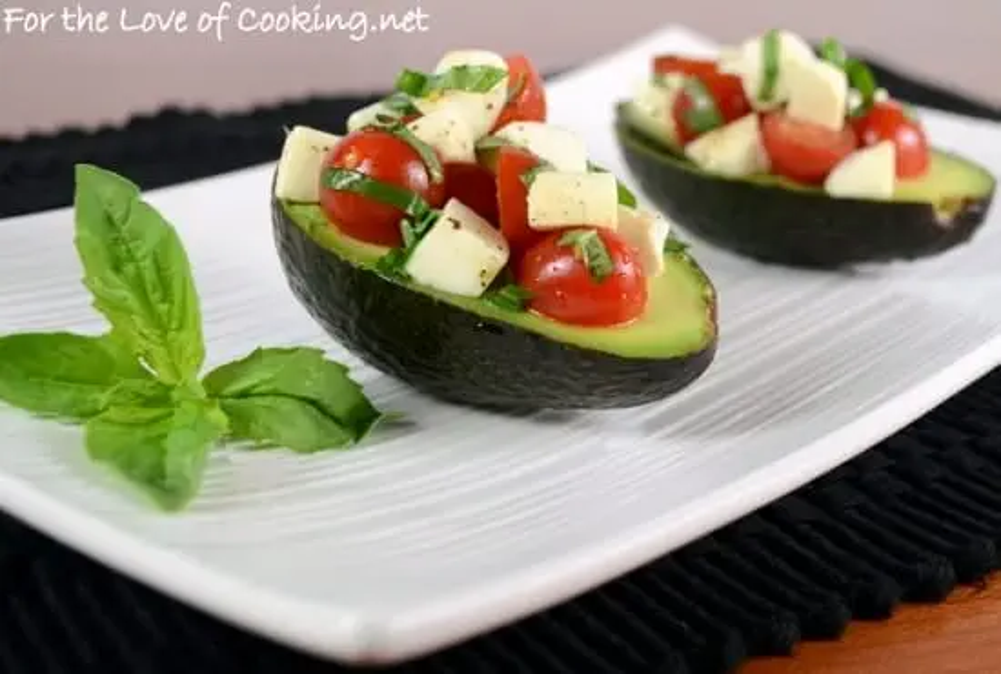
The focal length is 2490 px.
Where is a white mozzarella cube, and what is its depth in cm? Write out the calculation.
Position in the image: (459, 252)
Edge pixels: (408, 274), (501, 235)
Size in the image = sqrt((501 - 408)^2 + (274 - 235)^2) = 101 px
Actual size: about 2.1 cm
Distance from the camera = focal length * actual size / size in the image = 2490 * 2.1 / 101 = 51.8 cm
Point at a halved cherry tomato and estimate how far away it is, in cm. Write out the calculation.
Position in the image: (579, 285)
Edge pixels: (519, 268), (645, 294)
Size in the image = sqrt((645 - 519)^2 + (294 - 268)^2) = 129 px
Actual size: about 2.7 cm
Distance from the camera = focal length * actual size / size in the image = 2490 * 2.7 / 129 = 52.1 cm
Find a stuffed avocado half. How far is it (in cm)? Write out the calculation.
Position in the image: (486, 248)
Edge pixels: (286, 146), (708, 365)
Size in the image = sqrt((708 - 286)^2 + (365 - 146)^2) = 475 px
Actual size: about 10.3 cm
Distance from the camera = focal length * actual size / size in the image = 2490 * 10.3 / 475 = 54.0 cm
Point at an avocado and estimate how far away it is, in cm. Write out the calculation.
Position in the image: (494, 332)
Edge pixels: (290, 285), (705, 368)
Size in the image = sqrt((705 - 290)^2 + (368 - 285)^2) = 423 px
Actual size: about 9.1 cm
Distance from the camera = focal length * actual size / size in the image = 2490 * 9.1 / 423 = 53.6 cm
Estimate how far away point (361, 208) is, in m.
0.539
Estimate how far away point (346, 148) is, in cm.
54.5
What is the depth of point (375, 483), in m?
0.493
